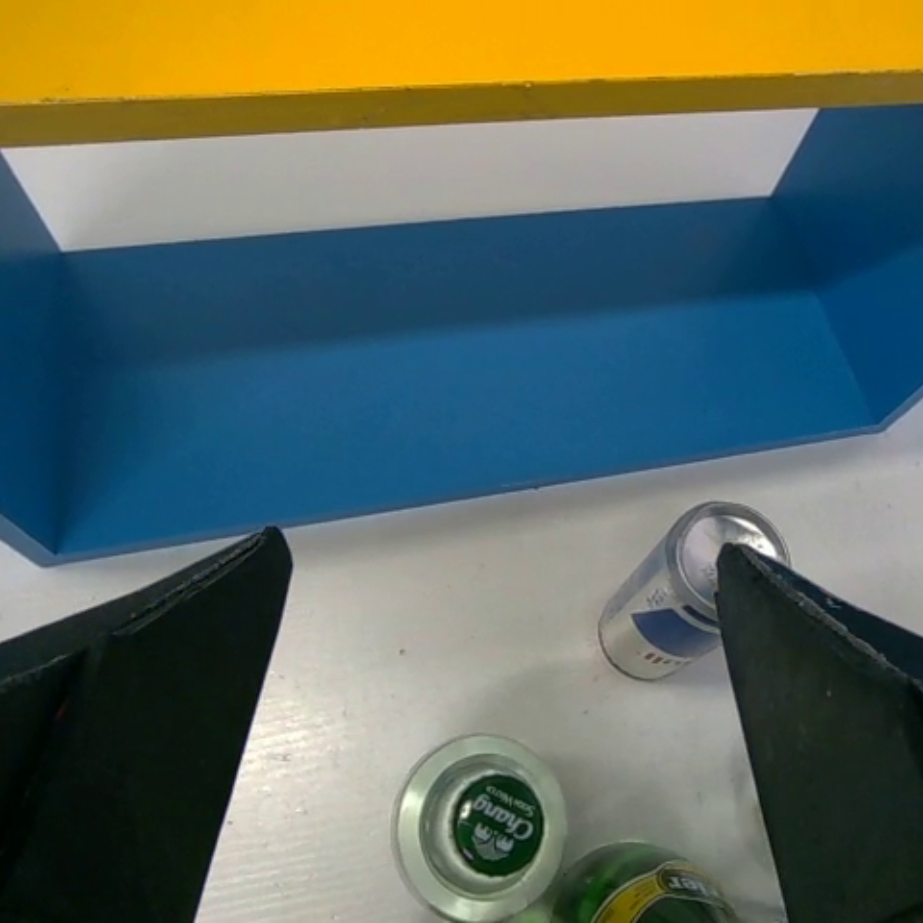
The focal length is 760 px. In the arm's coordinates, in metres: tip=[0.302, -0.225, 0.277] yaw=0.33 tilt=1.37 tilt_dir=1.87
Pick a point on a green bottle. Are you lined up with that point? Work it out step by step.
Green bottle: pixel (623, 883)
Spot straight below the gripper: (429, 741)
Offset right in the image ≈ 0.070 m
Offset up in the image ≈ -0.060 m
Image right, in the arm's axes = (cos(yaw), sin(yaw)) = (cos(0.33), sin(0.33)) = (0.946, 0.324)
Image up, in the arm's axes = (-sin(yaw), cos(yaw)) = (-0.324, 0.946)
Move = offset right * image right + offset up * image up = 0.070 * (0.946, 0.324) + (-0.060) * (-0.324, 0.946) = (0.086, -0.034) m
Goal = tip + move = (0.302, -0.225) + (0.086, -0.034) = (0.388, -0.259) m
Length of the move = sqrt(0.086^2 + (-0.034)^2) = 0.092 m
Lined up (within 0.02 m)? 0.092 >= 0.02, so no
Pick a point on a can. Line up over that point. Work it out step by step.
Can: pixel (658, 625)
Spot straight below the gripper: (429, 741)
Offset right in the image ≈ 0.092 m
Offset up in the image ≈ 0.039 m
Image right, in the arm's axes = (cos(yaw), sin(yaw)) = (cos(0.33), sin(0.33)) = (0.946, 0.324)
Image up, in the arm's axes = (-sin(yaw), cos(yaw)) = (-0.324, 0.946)
Move = offset right * image right + offset up * image up = 0.092 * (0.946, 0.324) + 0.039 * (-0.324, 0.946) = (0.074, 0.067) m
Goal = tip + move = (0.302, -0.225) + (0.074, 0.067) = (0.376, -0.158) m
Length of the move = sqrt(0.074^2 + 0.067^2) = 0.100 m
Lined up before moving (within 0.02 m)? 0.100 >= 0.02, so no
